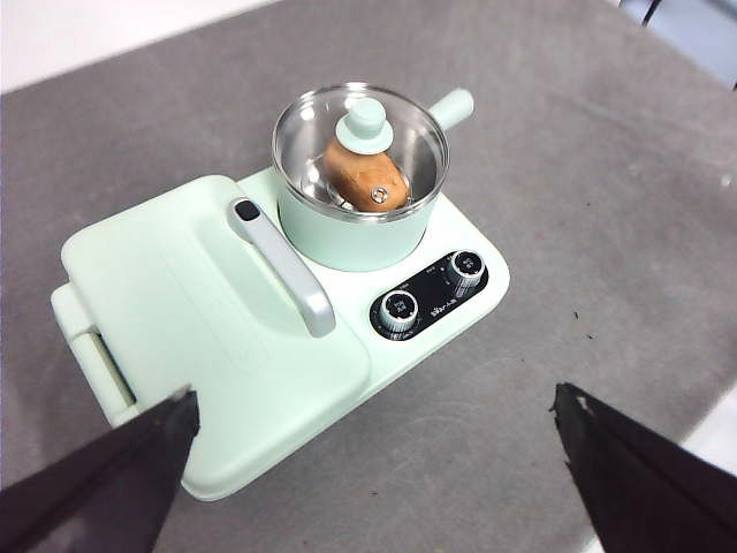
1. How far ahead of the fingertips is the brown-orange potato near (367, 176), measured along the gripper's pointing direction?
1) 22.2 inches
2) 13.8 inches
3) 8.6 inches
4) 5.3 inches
2)
